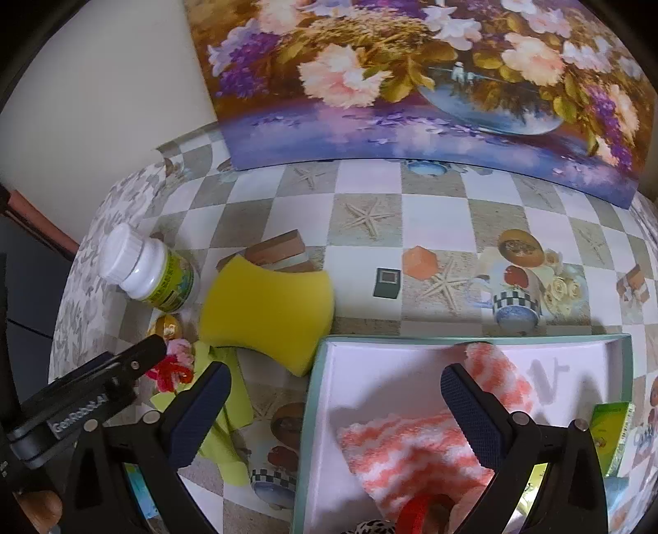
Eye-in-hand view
Q: Who is nearer to the camera, pixel x=274, y=196 or pixel x=331, y=118?
A. pixel x=274, y=196
B. pixel x=331, y=118
A: B.
Q: Who is nearer to the camera, pixel x=273, y=113 or pixel x=288, y=414?
A. pixel x=288, y=414
B. pixel x=273, y=113
A: A.
Q: Who is nearer to the camera, pixel x=365, y=136 or pixel x=271, y=402?
A. pixel x=271, y=402
B. pixel x=365, y=136
A: A.
